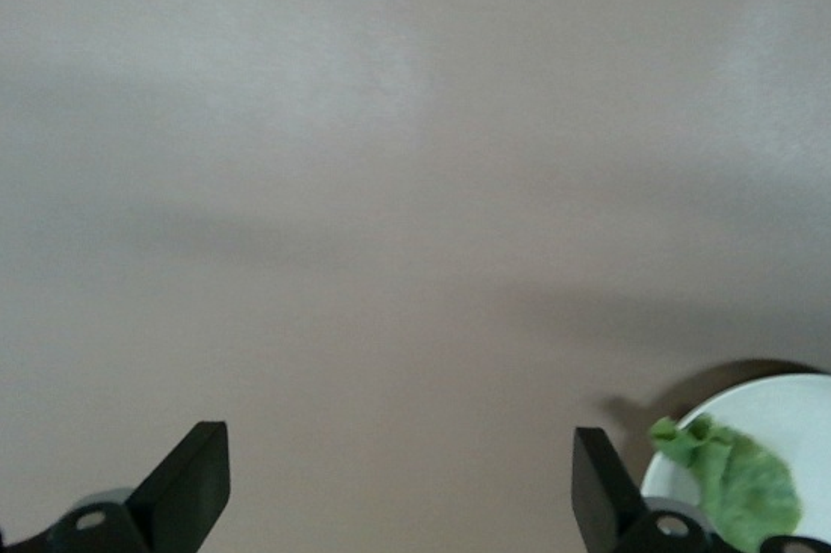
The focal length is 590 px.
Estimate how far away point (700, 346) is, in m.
0.40
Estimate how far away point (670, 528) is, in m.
0.10
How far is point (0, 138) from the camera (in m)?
0.42
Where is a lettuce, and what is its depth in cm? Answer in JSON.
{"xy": [738, 479], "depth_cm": 40.0}
